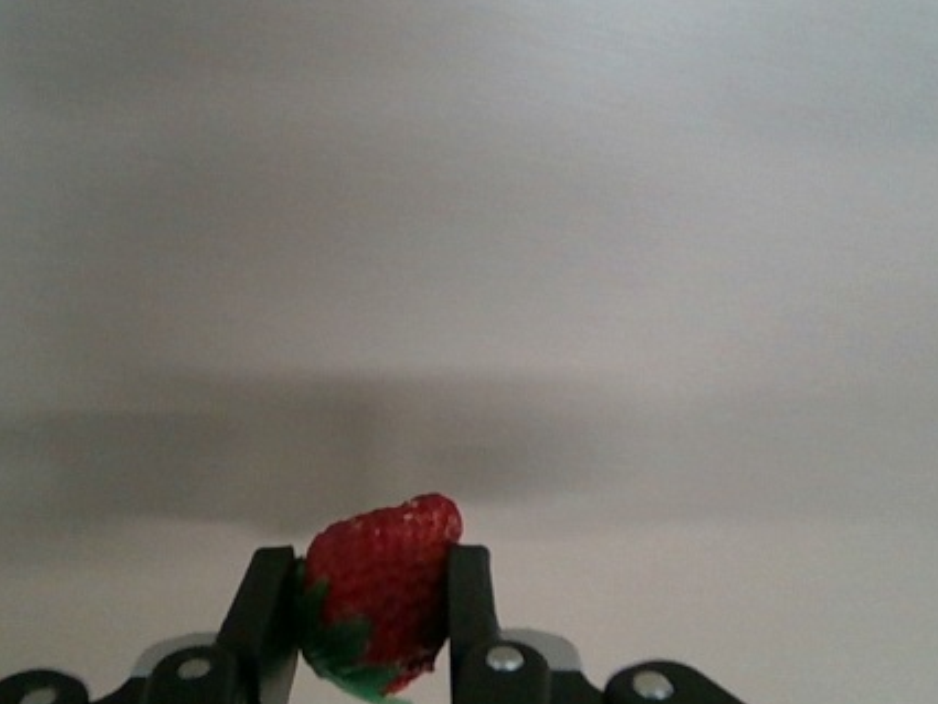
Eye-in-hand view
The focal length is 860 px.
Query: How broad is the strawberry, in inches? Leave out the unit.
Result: 1.0
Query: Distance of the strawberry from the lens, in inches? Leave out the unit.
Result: 5.5
